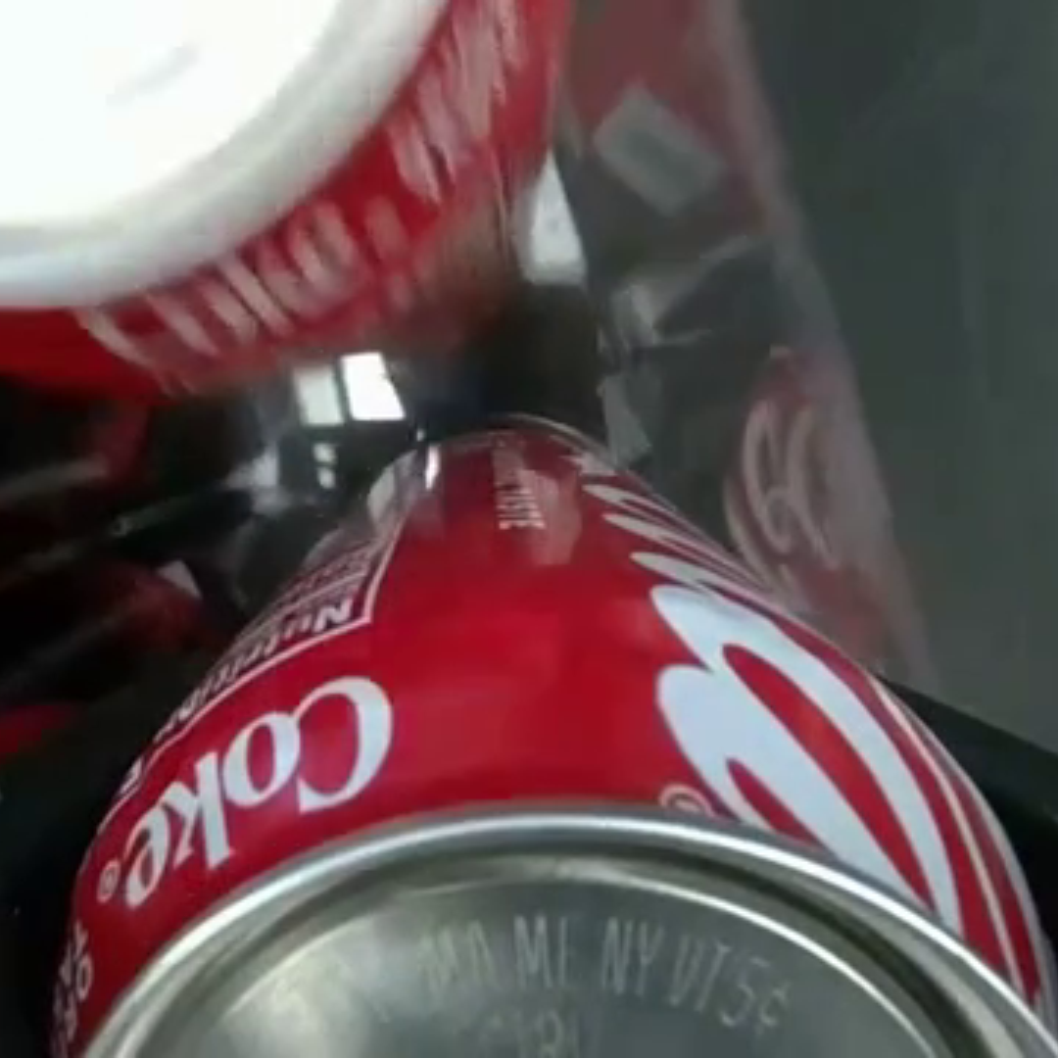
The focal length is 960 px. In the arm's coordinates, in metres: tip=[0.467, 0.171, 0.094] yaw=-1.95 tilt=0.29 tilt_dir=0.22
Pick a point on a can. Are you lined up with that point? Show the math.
Can: pixel (539, 812)
Going straight down, the gripper lands at: (515, 703)
Offset right in the image ≈ 0.006 m
Offset up in the image ≈ 0.011 m, after correcting for the viewing angle (in raw pixels, the point is below the landing spot)
Image right, in the arm's axes = (cos(yaw), sin(yaw)) = (cos(-1.95), sin(-1.95)) = (-0.370, -0.929)
Image up, in the arm's axes = (-sin(yaw), cos(yaw)) = (0.929, -0.370)
Move = offset right * image right + offset up * image up = 0.006 * (-0.370, -0.929) + 0.011 * (0.929, -0.370) = (0.008, -0.010) m
Goal = tip + move = (0.467, 0.171) + (0.008, -0.010) = (0.475, 0.161) m
Distance to move = sqrt(0.008^2 + (-0.010)^2) = 0.013 m
Lined up (within 0.02 m)? 0.013 < 0.02, so yes
